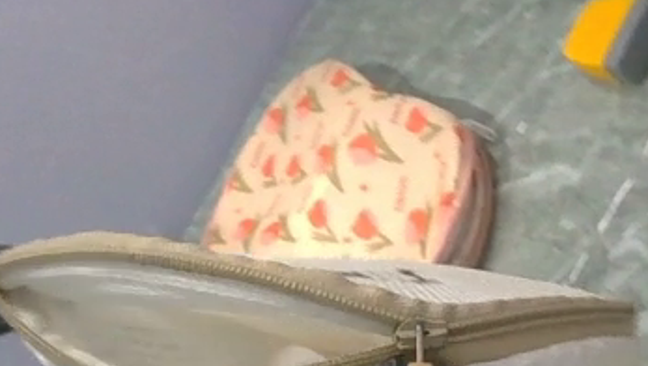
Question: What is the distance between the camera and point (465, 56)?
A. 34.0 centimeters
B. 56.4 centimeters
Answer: B. 56.4 centimeters

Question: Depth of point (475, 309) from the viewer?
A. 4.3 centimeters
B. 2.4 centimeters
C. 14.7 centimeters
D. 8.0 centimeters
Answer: C. 14.7 centimeters

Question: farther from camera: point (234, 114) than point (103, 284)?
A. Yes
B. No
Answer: A. Yes

